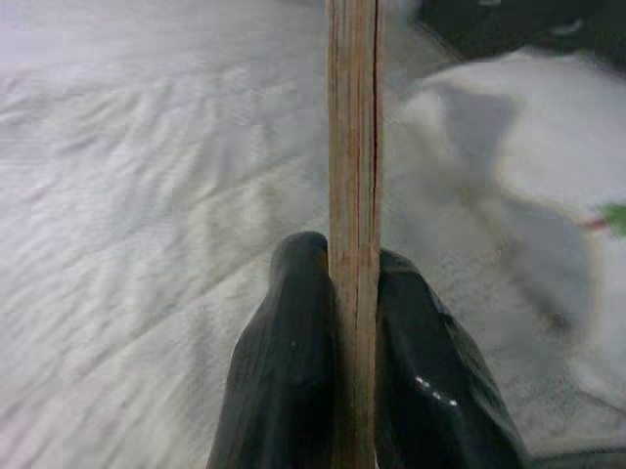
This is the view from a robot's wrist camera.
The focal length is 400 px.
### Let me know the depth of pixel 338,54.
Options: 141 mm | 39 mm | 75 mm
75 mm

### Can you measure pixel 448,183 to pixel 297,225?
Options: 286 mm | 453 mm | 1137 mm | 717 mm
286 mm

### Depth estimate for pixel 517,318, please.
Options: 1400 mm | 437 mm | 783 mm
437 mm

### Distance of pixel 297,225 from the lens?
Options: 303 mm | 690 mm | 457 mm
457 mm

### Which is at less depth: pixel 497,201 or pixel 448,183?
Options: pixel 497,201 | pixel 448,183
pixel 497,201

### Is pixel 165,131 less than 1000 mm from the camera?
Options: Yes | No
Yes

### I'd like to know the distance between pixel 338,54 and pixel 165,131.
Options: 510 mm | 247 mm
510 mm

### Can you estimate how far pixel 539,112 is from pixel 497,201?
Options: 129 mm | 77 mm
129 mm

